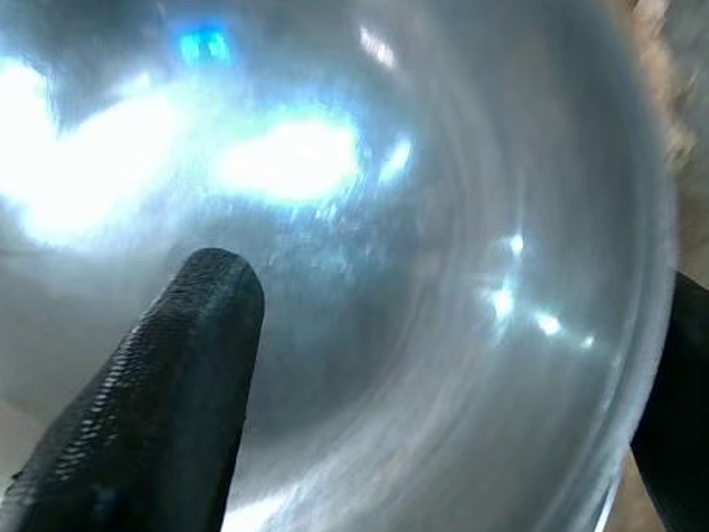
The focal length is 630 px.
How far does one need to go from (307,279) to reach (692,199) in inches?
4.01

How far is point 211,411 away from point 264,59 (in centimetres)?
8.9

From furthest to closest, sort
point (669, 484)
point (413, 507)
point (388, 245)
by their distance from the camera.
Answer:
1. point (388, 245)
2. point (413, 507)
3. point (669, 484)

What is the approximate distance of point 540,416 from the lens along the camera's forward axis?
9.8 centimetres

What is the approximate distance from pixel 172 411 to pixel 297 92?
0.296ft

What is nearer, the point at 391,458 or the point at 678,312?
the point at 678,312

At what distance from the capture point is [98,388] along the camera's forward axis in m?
0.07

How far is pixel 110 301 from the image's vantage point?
13.9cm

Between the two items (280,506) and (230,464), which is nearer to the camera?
(230,464)

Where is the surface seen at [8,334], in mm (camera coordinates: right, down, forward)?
(-73, 14, 136)

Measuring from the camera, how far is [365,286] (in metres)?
0.13

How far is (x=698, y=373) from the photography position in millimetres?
73

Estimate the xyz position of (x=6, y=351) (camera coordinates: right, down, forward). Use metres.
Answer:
(-0.073, 0.018, 0.134)

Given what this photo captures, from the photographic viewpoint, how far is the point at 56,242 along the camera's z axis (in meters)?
0.14

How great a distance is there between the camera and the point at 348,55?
5.30 inches

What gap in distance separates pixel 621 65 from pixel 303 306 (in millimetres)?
78

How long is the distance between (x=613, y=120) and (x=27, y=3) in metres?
0.12

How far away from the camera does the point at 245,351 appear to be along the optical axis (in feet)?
0.30

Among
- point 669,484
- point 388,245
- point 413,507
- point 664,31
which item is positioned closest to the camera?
point 669,484

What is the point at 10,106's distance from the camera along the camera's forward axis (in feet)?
0.45

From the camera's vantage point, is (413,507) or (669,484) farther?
(413,507)

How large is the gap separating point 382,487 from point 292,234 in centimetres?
5.4

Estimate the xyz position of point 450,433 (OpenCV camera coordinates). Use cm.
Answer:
(1.7, 3.0, 11.5)
